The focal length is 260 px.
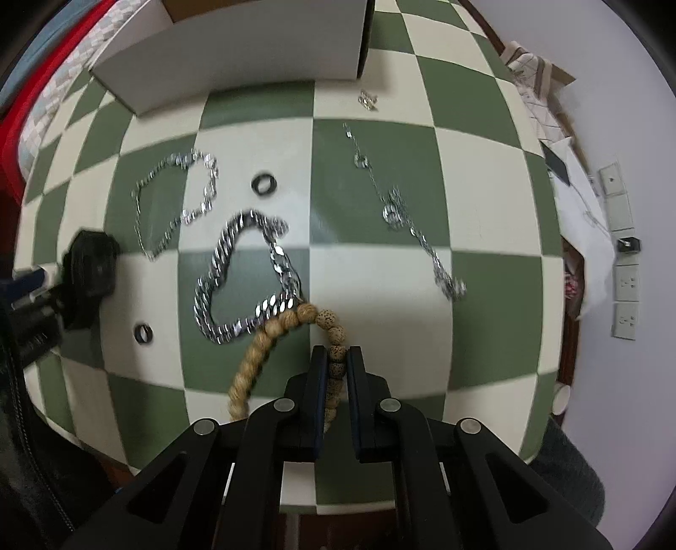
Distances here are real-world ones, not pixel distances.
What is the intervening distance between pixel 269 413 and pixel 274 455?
0.017m

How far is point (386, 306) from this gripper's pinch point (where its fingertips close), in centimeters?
3.6

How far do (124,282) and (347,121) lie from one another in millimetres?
172

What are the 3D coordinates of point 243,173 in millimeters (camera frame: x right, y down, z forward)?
(-53, -64, 131)

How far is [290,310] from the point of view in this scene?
12.7cm

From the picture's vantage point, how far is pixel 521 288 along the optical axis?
0.438 feet

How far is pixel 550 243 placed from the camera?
0.445ft

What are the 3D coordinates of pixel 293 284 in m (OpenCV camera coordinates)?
(-0.021, -0.002, 0.130)

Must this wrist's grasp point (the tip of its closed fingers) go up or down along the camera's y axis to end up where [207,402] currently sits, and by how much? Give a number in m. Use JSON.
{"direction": "down", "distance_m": 0.030}

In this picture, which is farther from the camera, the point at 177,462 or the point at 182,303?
the point at 182,303

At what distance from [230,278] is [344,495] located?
14.8cm

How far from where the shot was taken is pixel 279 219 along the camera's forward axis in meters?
0.130

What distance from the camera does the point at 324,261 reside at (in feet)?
0.428

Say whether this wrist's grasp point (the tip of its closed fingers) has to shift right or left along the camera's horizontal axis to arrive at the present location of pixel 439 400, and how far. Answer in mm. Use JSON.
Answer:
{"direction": "right", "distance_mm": 57}

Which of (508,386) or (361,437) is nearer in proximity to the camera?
(361,437)

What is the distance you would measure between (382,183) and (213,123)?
0.116 meters

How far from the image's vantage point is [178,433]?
0.125 m

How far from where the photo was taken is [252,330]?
0.128 meters

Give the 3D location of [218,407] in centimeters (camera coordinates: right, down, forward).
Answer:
(-6.7, 6.8, 12.6)

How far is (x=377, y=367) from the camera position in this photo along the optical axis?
0.130m

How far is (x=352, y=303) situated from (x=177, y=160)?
0.141 metres

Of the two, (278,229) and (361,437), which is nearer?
(361,437)

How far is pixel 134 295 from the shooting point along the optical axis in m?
0.127

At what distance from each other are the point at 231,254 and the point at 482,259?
14.0cm

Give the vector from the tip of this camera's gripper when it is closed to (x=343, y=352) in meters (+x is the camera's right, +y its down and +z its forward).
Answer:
(0.002, -0.005, -0.006)
